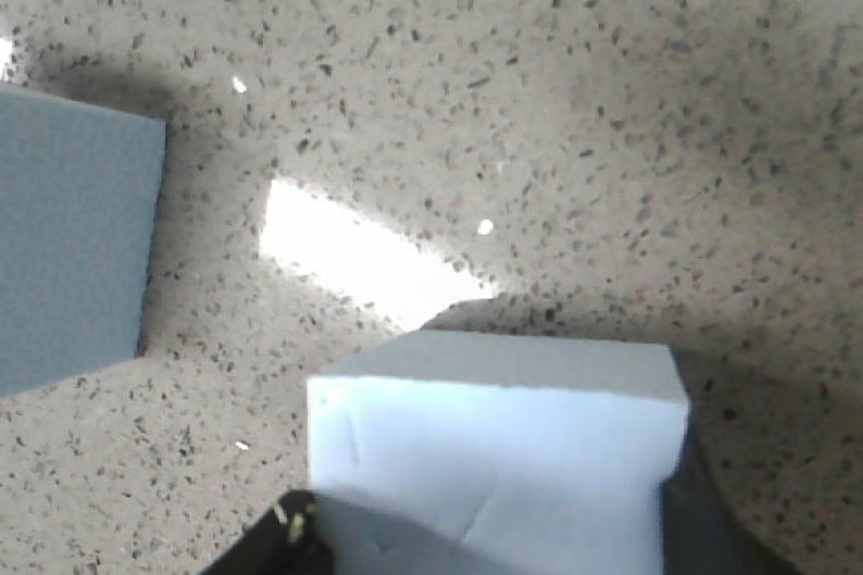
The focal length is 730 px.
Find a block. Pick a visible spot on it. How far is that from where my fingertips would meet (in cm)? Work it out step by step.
Where the fingertips would meet: pixel (491, 542), depth ≈ 11.7 cm
Block: pixel (81, 165), depth ≈ 15.1 cm
Ahead = object depth − fingertip depth = 15.1 − 11.7 = 3.4 cm
Right of the fingertips ≈ -8.3 cm
Down from the fingertips ≈ -6.8 cm
Straight-line distance = √(ahead² + right² + down²) = √(3.4² + (-8.3)² + (-6.8)²) = 11.3 cm
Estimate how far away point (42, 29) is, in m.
0.176
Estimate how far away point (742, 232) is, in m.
0.156
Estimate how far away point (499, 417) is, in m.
0.112
